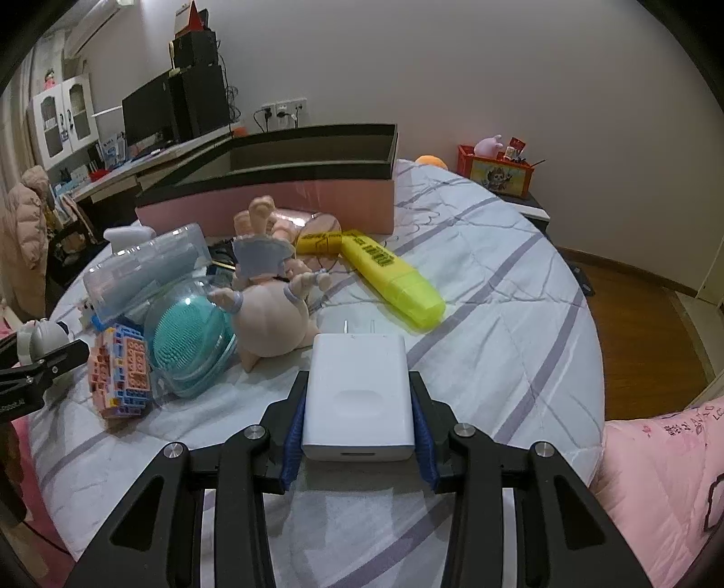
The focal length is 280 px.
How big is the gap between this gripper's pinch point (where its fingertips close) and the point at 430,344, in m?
0.041

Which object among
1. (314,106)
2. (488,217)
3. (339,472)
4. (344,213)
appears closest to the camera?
(339,472)

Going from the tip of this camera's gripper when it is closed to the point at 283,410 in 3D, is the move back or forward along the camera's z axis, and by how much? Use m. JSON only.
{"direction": "back", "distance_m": 0.043}

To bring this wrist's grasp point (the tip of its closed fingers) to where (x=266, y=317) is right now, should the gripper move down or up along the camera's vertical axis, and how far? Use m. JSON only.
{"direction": "up", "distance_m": 0.033}

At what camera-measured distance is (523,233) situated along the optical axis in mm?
209

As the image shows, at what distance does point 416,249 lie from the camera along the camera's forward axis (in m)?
0.193

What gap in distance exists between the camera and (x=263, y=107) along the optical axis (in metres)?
1.057

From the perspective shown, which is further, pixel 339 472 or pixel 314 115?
pixel 314 115

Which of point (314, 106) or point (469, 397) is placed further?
point (314, 106)

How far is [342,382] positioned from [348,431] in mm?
20

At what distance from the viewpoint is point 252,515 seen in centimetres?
4.5

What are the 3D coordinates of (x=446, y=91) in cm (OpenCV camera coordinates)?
(39.4, -96.0, 89.7)

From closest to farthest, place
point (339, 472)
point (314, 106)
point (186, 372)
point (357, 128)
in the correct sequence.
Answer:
1. point (339, 472)
2. point (186, 372)
3. point (357, 128)
4. point (314, 106)

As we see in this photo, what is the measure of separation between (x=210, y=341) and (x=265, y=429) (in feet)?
0.245

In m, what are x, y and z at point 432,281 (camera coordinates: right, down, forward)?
(0.047, -0.018, 0.168)

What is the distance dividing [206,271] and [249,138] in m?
0.328

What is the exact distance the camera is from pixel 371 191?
0.620 ft

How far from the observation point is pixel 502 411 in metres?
0.105

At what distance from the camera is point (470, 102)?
2.980 feet

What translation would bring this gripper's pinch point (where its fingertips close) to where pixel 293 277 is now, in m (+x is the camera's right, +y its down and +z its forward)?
(-0.033, -0.053, 0.010)

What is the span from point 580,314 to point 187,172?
0.442 meters

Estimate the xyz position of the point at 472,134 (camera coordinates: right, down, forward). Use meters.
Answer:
(0.533, -0.810, 1.018)

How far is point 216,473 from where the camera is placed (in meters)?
0.061

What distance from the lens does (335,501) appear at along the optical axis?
0.085 meters

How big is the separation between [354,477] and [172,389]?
0.103m

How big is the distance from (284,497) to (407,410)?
0.058 meters

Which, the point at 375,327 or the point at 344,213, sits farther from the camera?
the point at 344,213
